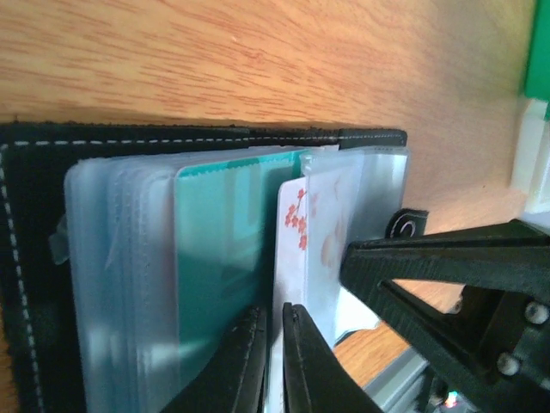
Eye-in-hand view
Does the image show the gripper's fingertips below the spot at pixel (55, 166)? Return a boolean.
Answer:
True.
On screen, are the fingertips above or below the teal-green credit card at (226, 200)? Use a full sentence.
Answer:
In the camera image, the fingertips are below the teal-green credit card at (226, 200).
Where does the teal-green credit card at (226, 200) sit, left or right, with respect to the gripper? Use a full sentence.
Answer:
The side of the gripper that the teal-green credit card at (226, 200) is on is the left.
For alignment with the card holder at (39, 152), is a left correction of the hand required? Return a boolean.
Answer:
true
